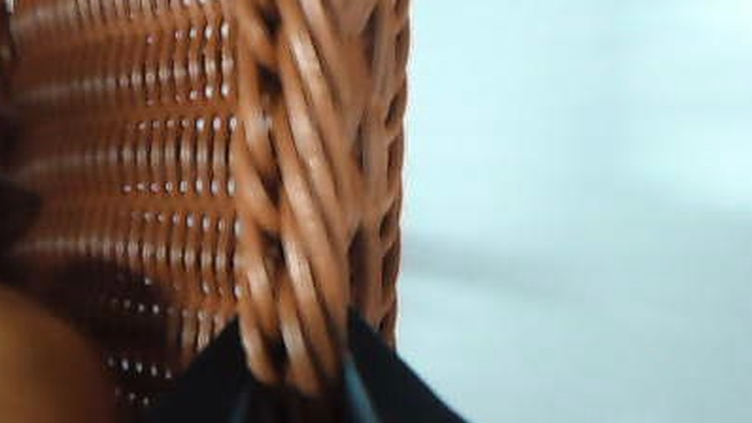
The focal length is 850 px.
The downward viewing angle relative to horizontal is 59°.
